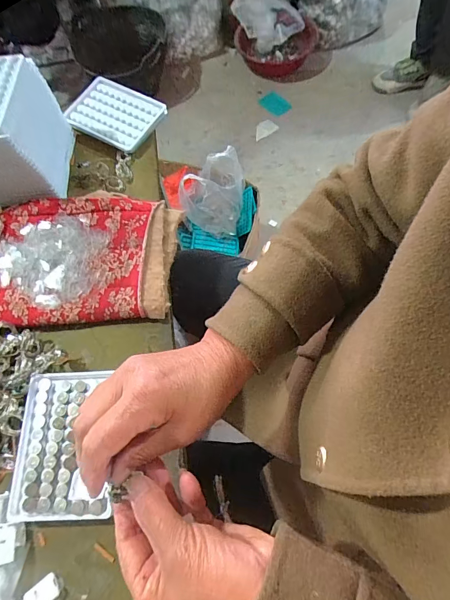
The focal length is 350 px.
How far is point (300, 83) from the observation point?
1552 millimetres

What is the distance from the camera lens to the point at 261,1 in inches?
55.16

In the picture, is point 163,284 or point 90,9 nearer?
point 163,284

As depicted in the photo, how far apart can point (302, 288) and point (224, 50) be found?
1678 millimetres

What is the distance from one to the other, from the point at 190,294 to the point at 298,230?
22.9 centimetres

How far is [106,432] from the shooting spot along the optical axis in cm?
21.7

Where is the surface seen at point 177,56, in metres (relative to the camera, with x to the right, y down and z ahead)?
(-0.206, -1.044, 1.510)

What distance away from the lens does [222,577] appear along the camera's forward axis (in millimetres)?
201

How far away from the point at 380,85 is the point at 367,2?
1.032 feet

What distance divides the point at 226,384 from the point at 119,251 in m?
0.23

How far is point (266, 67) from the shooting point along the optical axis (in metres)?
1.50

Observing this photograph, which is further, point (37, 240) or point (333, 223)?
point (37, 240)

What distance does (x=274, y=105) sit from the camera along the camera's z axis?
1.55 meters

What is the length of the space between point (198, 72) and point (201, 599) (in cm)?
181.0

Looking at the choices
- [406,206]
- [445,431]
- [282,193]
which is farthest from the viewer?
[282,193]

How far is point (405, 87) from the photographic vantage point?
1.42m

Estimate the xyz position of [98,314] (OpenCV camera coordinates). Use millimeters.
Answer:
(-140, 16, 390)

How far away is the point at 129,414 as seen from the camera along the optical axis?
0.22 metres

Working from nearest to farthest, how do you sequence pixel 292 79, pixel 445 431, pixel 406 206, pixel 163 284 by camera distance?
pixel 445 431 < pixel 406 206 < pixel 163 284 < pixel 292 79

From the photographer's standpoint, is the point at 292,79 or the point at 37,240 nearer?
the point at 37,240

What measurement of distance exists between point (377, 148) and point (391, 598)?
0.31 m

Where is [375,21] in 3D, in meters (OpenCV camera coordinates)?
(0.638, -1.182, 1.490)

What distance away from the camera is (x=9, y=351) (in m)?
0.37
